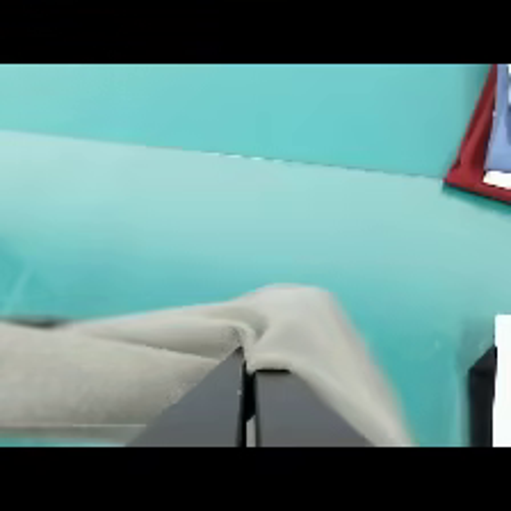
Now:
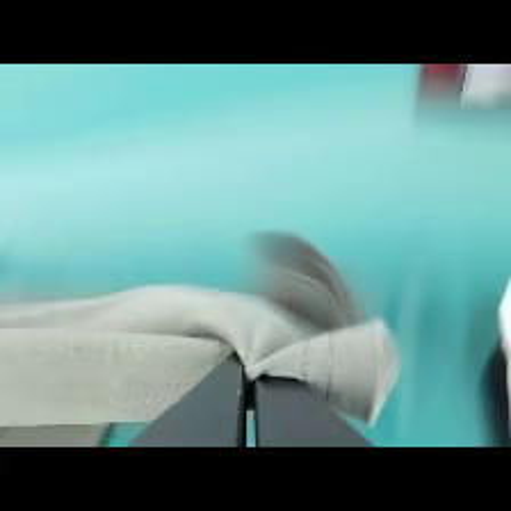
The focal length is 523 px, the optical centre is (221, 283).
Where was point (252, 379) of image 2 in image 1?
on the gripper
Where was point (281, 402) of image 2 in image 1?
on the gripper
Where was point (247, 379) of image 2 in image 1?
on the gripper
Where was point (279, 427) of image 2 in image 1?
on the gripper
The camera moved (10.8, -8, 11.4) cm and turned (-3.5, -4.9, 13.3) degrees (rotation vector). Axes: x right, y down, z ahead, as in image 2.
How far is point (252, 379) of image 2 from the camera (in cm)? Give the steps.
Match in image 1: it moves with the camera, so can't triangulate
Depth ≈ 14.6 cm
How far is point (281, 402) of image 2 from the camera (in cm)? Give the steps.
Match in image 1: it moves with the camera, so can't triangulate
Depth ≈ 12.3 cm
